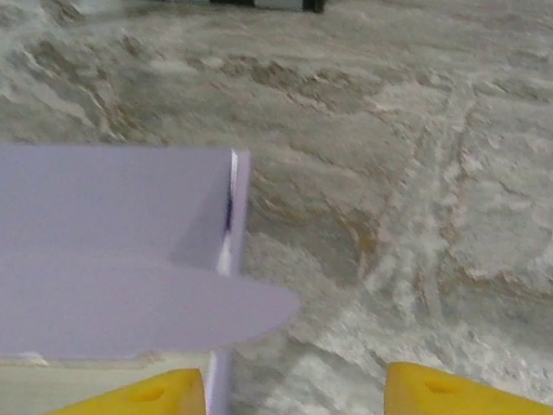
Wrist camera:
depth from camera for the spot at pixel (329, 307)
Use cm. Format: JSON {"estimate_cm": 25.5}
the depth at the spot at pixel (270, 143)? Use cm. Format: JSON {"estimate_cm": 32.4}
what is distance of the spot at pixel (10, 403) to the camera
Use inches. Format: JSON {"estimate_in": 9.1}
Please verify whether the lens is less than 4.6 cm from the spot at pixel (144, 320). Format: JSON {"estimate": false}
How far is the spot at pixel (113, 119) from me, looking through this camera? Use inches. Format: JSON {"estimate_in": 13.4}
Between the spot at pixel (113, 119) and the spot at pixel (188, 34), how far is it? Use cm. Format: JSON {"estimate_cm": 10.6}
